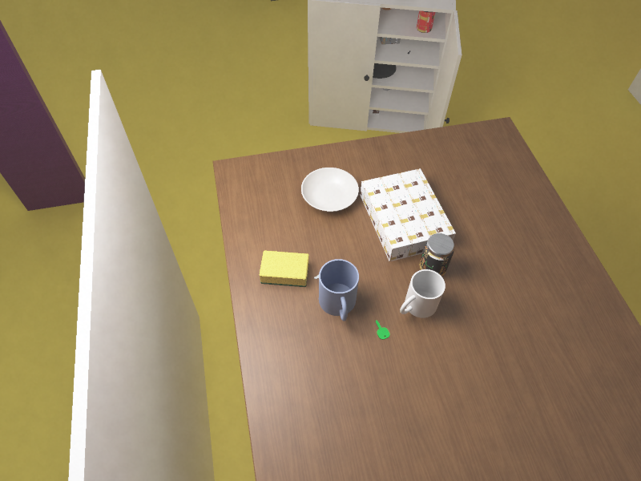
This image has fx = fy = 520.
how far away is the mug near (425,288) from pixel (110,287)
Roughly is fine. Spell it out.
Two feet
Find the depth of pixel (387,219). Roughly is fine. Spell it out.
Four feet
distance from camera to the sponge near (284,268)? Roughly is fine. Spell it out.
Four feet
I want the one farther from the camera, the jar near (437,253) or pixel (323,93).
Pixel (323,93)
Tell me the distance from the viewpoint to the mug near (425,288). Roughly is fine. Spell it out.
Four feet
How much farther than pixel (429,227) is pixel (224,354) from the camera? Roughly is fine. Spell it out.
Three feet
